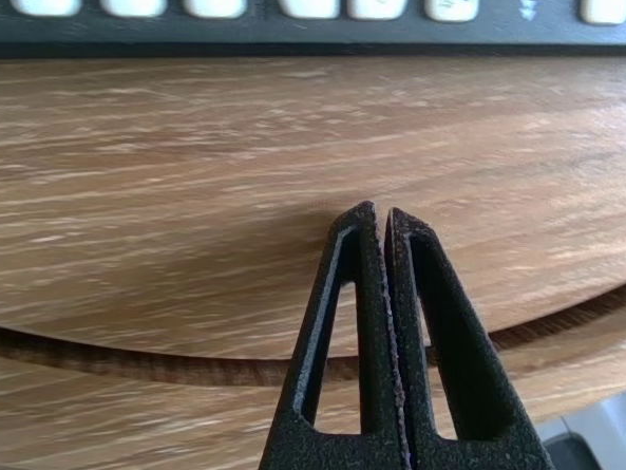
The scene depth at the point at 571,332 is 149 mm.
A straight line from the point at 571,332 to the point at 205,265 would be 82 mm long.
The z-distance from the camera to the point at 205,265 is 125 mm.
The point at 110,391 sits 121 mm from the camera.
From the point at 171,100 to the point at 560,174 it is 81 mm.
